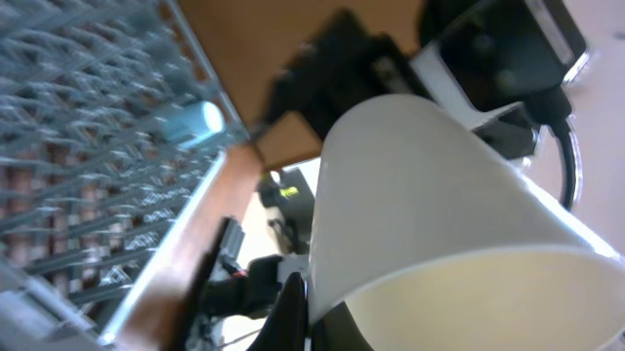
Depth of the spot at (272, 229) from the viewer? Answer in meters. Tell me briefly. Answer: The camera is separated from the spot at (272, 229) by 2.854 meters.
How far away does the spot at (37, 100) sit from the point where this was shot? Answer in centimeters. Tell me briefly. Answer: Looking through the camera, the spot at (37, 100) is about 36.7 centimeters away.
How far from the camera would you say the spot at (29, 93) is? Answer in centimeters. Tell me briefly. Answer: The camera sees the spot at (29, 93) at a depth of 36.6 centimeters.
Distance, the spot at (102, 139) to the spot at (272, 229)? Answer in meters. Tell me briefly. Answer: Straight-line distance, the spot at (102, 139) to the spot at (272, 229): 2.472 meters.
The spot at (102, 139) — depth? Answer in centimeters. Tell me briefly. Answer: From where the picture was taken, the spot at (102, 139) is about 44.1 centimeters away.
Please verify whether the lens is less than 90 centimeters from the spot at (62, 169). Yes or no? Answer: Yes
